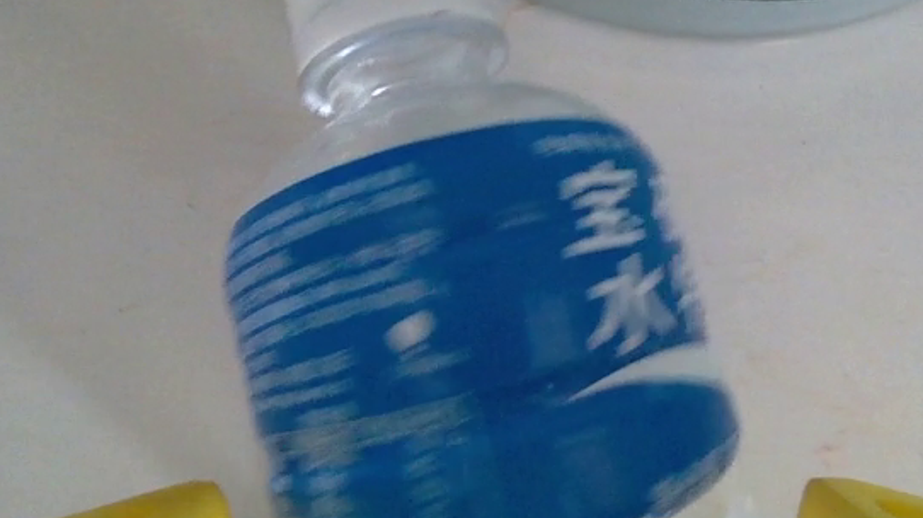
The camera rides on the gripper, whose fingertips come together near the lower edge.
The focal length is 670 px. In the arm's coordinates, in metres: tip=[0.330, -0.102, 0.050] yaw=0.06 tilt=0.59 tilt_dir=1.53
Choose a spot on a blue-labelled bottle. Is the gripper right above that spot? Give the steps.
Blue-labelled bottle: at (469, 372)
Going straight down, the gripper lands at: (512, 516)
Gap right in the picture ≈ -0.006 m
Gap up in the picture ≈ 0.020 m
Picture right, in the arm's axes = (cos(yaw), sin(yaw)) = (cos(0.06), sin(0.06)) = (0.998, 0.060)
Picture up, in the arm's axes = (-sin(yaw), cos(yaw)) = (-0.060, 0.998)
Move = gap right * picture right + gap up * picture up = -0.006 * (0.998, 0.060) + 0.020 * (-0.060, 0.998) = (-0.007, 0.020) m
Goal = tip + move = (0.330, -0.102) + (-0.007, 0.020) = (0.323, -0.082) m
Distance to move = sqrt((-0.007)^2 + 0.020^2) = 0.021 m
Lined up (within 0.02 m)? 0.021 >= 0.02, so no
